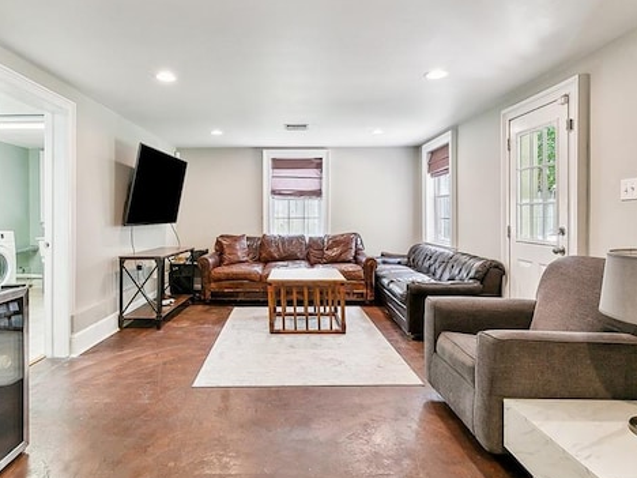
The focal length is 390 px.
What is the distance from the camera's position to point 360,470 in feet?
6.15

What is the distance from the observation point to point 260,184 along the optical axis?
6.08 meters

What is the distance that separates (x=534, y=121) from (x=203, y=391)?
3.23m

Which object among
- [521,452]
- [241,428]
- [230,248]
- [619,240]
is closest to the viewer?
[521,452]

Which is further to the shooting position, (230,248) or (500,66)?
(230,248)

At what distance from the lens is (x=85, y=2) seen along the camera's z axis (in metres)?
1.70

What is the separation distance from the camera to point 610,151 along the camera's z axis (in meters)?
2.59

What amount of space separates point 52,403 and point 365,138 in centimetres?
456

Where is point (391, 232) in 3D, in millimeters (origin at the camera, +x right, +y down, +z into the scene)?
(1115, -125, 6326)

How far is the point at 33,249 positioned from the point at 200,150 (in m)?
3.45

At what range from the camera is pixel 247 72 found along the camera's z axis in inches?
107

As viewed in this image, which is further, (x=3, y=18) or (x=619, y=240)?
(x=619, y=240)

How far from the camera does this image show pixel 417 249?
5.49 metres

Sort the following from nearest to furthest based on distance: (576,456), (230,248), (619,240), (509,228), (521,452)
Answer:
(576,456)
(521,452)
(619,240)
(509,228)
(230,248)

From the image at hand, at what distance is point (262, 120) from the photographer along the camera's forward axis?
421cm

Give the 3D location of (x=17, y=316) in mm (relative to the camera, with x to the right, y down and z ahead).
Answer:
(-1507, 387, 1798)

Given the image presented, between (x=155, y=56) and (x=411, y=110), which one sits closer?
(x=155, y=56)

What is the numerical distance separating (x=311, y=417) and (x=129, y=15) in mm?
2419

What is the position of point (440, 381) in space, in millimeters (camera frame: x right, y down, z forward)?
(703, 840, 2444)

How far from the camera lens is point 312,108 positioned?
12.4ft

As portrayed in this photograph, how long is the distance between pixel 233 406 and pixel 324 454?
27.3 inches

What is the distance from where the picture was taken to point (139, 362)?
302 cm

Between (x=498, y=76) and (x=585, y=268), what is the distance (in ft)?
5.26
